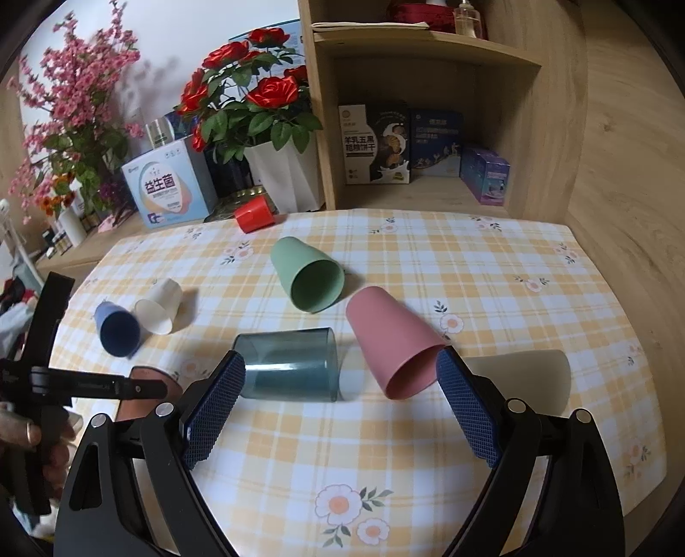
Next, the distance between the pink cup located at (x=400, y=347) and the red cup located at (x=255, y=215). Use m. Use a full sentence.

The distance from the pink cup located at (x=400, y=347) to the red cup located at (x=255, y=215) is 0.377 metres.

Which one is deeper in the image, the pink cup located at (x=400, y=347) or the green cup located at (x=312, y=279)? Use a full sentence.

Between the green cup located at (x=312, y=279) and the pink cup located at (x=400, y=347), the more distant from the lens is the green cup.

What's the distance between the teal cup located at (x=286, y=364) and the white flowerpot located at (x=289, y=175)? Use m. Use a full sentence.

The distance from the teal cup located at (x=286, y=364) to the white flowerpot located at (x=289, y=175) is 0.391 metres.

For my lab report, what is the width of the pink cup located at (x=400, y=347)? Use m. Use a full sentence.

Width-wise, the pink cup located at (x=400, y=347) comes in at 0.059 metres.

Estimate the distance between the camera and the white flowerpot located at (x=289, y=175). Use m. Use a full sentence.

The depth of the white flowerpot located at (x=289, y=175) is 0.475 metres.

